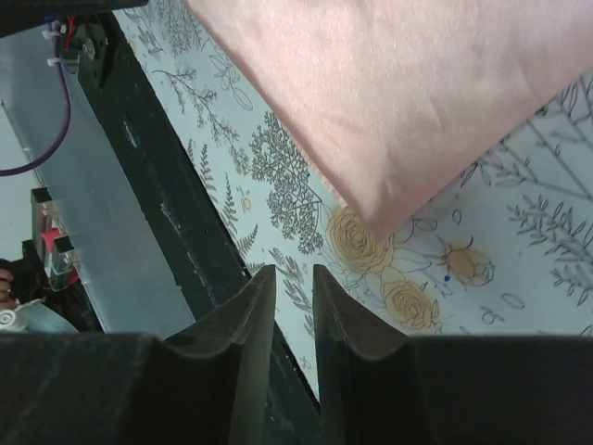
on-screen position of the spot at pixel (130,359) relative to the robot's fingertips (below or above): below
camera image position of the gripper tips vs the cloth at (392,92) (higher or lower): lower
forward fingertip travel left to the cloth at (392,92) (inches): 2.3
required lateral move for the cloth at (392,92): right
